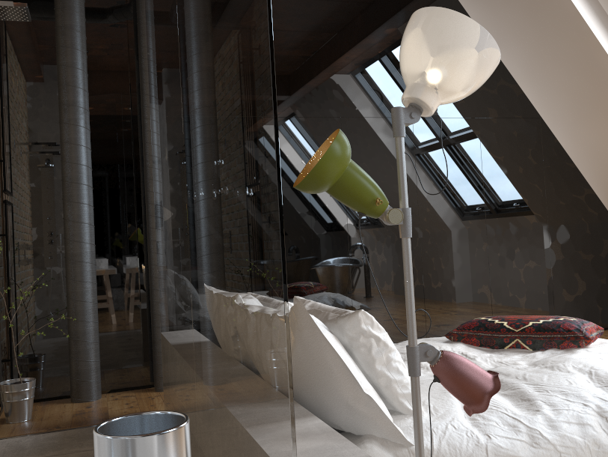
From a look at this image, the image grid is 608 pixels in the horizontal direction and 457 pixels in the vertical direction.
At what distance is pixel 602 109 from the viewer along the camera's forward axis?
543cm

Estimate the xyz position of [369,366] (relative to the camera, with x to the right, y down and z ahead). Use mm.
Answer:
(214, 452, 2184)

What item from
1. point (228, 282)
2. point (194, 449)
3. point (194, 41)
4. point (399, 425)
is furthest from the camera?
point (194, 449)

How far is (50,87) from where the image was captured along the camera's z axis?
4795 mm

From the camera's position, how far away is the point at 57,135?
4.80 meters

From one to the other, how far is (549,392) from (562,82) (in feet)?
12.6

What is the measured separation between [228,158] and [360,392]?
82 cm

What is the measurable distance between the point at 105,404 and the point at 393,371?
9.41 feet

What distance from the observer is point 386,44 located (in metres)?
5.62

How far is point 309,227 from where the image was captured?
17.6ft

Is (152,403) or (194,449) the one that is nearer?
(194,449)

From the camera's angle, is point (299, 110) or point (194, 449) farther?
point (299, 110)

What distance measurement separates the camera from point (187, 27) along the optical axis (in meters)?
2.53

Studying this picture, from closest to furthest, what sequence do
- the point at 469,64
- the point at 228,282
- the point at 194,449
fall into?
the point at 469,64 → the point at 228,282 → the point at 194,449

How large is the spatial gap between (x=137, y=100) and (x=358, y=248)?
6.89 ft

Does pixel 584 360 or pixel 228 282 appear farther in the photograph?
pixel 584 360

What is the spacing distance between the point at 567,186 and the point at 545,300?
1.09 m

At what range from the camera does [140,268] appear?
16.2ft

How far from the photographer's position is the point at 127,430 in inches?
21.7

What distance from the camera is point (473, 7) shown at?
5771 mm

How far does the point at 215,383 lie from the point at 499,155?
435 centimetres

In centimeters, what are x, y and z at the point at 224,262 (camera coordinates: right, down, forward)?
(-24, 10, 204)

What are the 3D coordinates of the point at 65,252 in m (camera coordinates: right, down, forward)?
(-1.64, 0.17, 4.61)
